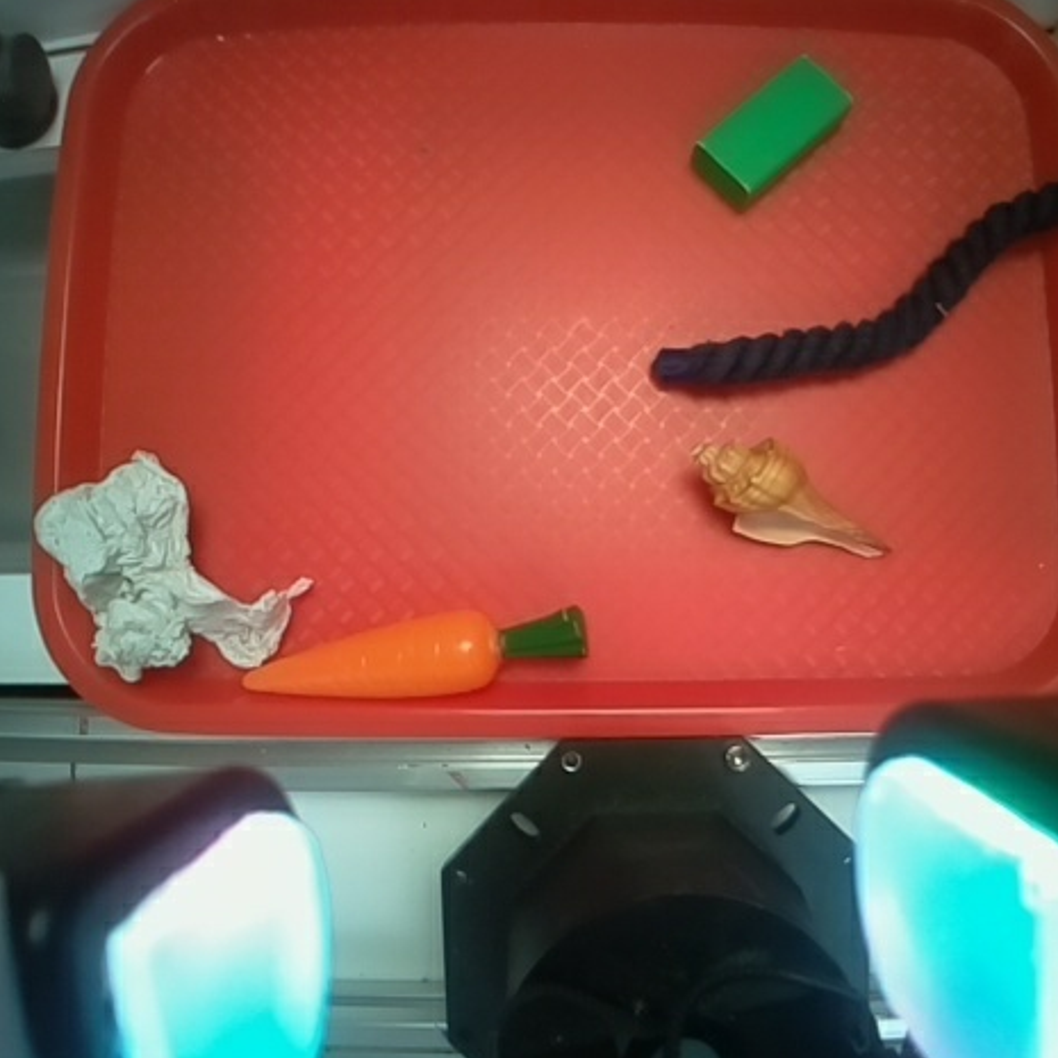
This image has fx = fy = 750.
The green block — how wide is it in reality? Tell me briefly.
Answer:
In reality, the green block is 0.032 meters wide.
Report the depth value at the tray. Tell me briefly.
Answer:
The depth of the tray is 0.280 meters.
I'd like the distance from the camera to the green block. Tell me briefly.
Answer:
Seen from the camera, the green block lies at a depth of 0.282 meters.
